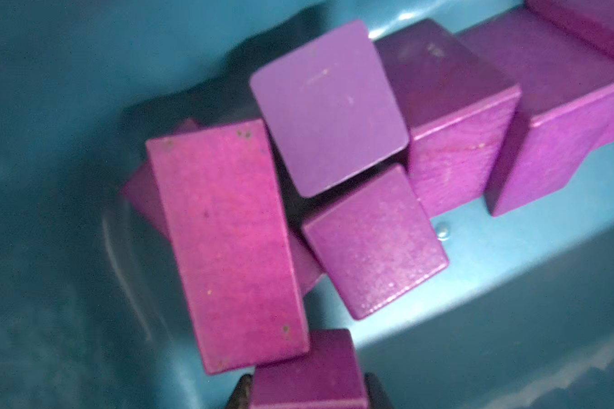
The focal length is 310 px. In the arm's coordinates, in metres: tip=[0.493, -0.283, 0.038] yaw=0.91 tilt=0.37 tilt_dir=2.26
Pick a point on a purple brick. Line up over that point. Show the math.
Purple brick: pixel (307, 386)
Spot straight below the gripper: (315, 388)
Error right in the image: about -0.004 m
Error up in the image: about 0.016 m
Image right, in the arm's axes = (cos(yaw), sin(yaw)) = (cos(0.91), sin(0.91)) = (0.614, 0.790)
Image up, in the arm's axes = (-sin(yaw), cos(yaw)) = (-0.790, 0.614)
Move = error right * image right + error up * image up = -0.004 * (0.614, 0.790) + 0.016 * (-0.790, 0.614) = (-0.015, 0.007) m
Target = tip + move = (0.493, -0.283) + (-0.015, 0.007) = (0.478, -0.276) m
Distance to move = sqrt((-0.015)^2 + 0.007^2) = 0.017 m
Lined up to begin with (within 0.02 m)? 0.017 < 0.02, so yes
